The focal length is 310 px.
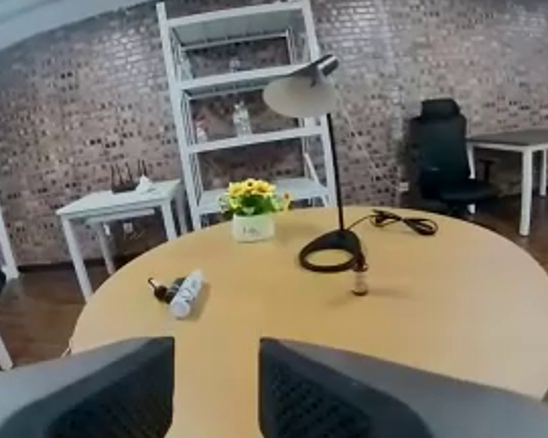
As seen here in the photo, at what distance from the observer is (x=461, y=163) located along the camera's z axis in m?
2.410

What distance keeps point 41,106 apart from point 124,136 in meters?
0.948

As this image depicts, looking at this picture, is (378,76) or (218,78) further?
(378,76)

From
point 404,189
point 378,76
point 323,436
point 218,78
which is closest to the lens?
point 323,436

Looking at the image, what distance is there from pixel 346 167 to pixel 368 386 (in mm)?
2776

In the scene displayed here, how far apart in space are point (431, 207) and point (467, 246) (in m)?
2.479

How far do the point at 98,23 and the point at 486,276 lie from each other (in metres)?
3.165

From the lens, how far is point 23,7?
1.886 metres

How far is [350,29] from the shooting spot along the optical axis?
7.990 feet

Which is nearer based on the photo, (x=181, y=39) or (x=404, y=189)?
(x=181, y=39)

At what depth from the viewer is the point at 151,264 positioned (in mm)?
817

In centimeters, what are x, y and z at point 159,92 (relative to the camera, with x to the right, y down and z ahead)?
(-98.2, -110.5, 239.2)

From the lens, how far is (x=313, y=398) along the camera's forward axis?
0.297ft

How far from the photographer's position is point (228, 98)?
247.1 cm

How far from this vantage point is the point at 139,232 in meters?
2.694

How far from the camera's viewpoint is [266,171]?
2.675 m

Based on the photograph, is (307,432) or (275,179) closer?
(307,432)

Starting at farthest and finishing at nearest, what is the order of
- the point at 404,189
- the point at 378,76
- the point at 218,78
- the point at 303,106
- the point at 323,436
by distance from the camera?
the point at 404,189, the point at 378,76, the point at 218,78, the point at 303,106, the point at 323,436

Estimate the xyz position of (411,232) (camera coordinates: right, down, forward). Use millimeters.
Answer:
(374, 40, 825)

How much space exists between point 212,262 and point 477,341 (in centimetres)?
61.0

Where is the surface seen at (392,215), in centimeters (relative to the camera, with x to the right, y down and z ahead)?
(33.8, -0.5, 86.6)

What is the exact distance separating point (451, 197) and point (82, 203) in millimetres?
2718

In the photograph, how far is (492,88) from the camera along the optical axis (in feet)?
8.895
